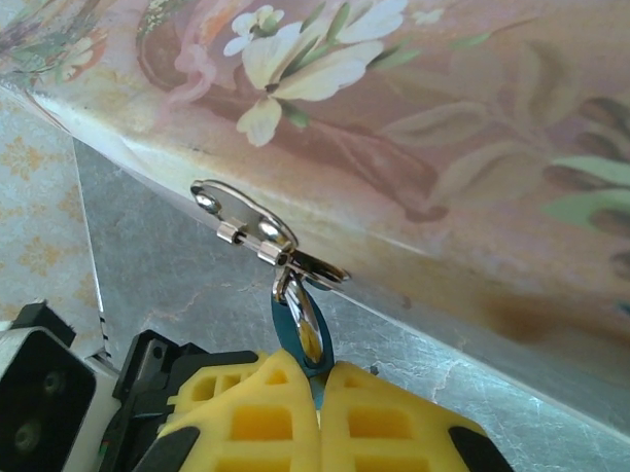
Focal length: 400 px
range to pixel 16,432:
130 millimeters
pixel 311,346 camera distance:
88 millimeters
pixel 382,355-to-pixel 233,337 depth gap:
109 millimeters
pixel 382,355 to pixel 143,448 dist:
159 millimeters
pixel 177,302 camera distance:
434 millimeters
